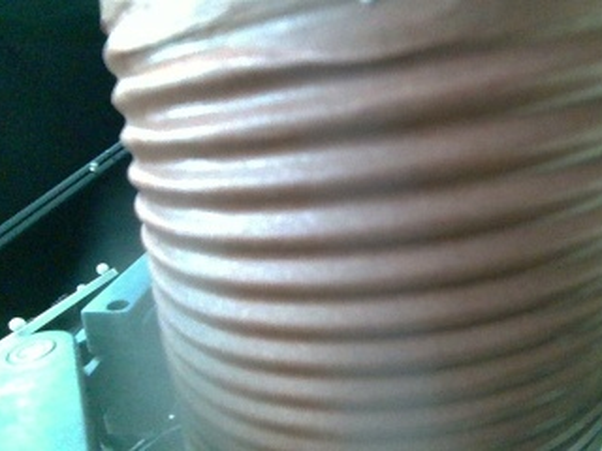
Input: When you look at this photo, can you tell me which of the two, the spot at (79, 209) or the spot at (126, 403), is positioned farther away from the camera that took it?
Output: the spot at (79, 209)
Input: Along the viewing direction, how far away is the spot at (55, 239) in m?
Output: 1.133 m
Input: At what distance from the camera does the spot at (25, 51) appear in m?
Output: 1.117 m
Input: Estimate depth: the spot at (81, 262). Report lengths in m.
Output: 1.153 m
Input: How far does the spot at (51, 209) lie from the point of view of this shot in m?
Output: 1.127 m
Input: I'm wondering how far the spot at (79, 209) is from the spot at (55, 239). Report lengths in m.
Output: 0.100 m
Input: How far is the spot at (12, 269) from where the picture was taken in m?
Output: 1.078 m
